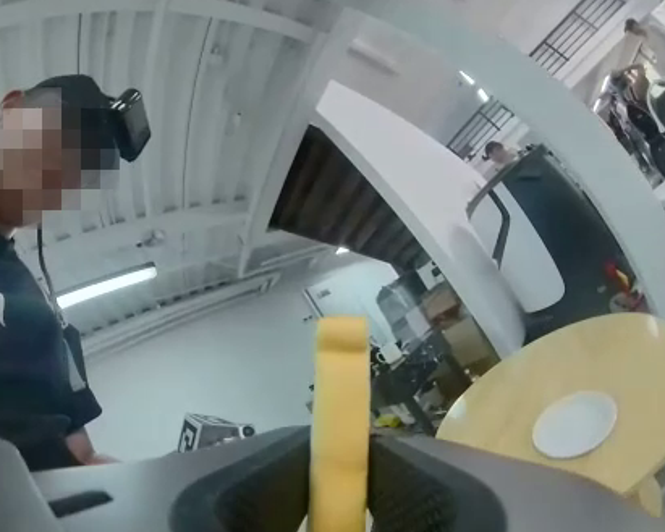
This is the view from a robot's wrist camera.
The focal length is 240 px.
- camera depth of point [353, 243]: 3.10m
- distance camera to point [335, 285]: 4.33m
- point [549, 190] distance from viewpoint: 0.97m
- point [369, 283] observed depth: 4.71m
